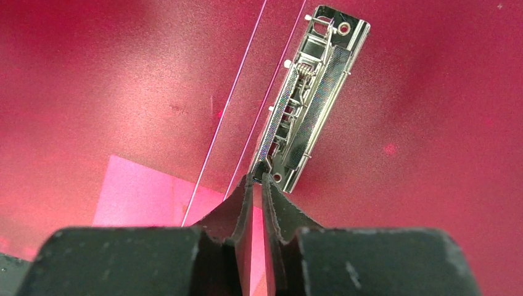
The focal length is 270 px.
The distance from the camera to the metal clip located at (333, 40) is 13.4 cm.
To be in line with the metal clip located at (333, 40), the fingertips should slide 3.8 cm to the right.
